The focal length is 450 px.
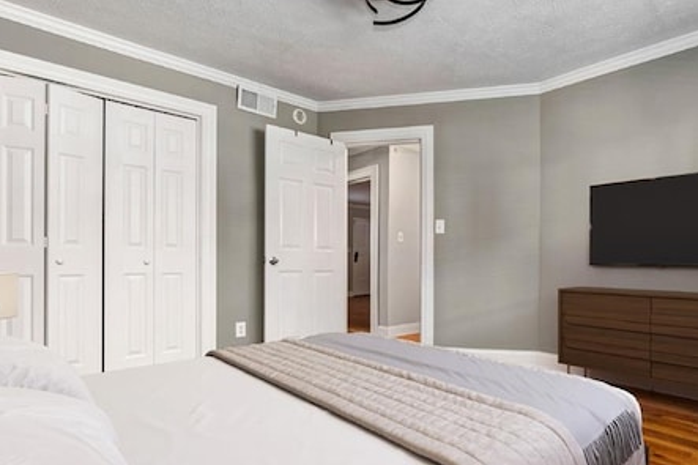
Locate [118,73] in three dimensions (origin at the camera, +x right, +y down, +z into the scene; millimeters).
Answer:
(-1599, -1108, 3522)

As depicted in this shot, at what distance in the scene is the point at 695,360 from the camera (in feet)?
7.90

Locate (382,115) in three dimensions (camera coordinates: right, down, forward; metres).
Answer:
(0.34, -1.10, 4.37)

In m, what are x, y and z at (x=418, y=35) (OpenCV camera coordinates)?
(0.49, -1.32, 3.12)

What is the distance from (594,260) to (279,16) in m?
2.86

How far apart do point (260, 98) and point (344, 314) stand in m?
2.09

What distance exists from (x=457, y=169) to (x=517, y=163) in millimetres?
536

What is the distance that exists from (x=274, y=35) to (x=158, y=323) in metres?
2.27

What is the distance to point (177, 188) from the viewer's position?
3701mm

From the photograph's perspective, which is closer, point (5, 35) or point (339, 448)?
point (339, 448)

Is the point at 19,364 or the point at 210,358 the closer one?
the point at 19,364

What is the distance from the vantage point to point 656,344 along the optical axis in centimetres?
261

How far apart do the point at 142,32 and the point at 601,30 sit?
10.1ft

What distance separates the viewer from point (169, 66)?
374 centimetres

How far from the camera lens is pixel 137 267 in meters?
3.50

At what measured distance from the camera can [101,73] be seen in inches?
136

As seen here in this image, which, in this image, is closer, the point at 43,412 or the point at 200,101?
the point at 43,412

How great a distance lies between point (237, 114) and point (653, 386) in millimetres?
3964

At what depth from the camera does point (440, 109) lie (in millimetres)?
4178

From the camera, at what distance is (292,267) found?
160 inches

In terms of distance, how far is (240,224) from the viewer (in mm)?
4024

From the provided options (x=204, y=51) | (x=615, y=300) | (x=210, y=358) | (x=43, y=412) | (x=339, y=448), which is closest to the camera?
(x=43, y=412)

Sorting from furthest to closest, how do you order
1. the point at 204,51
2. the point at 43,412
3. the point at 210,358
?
the point at 204,51
the point at 210,358
the point at 43,412
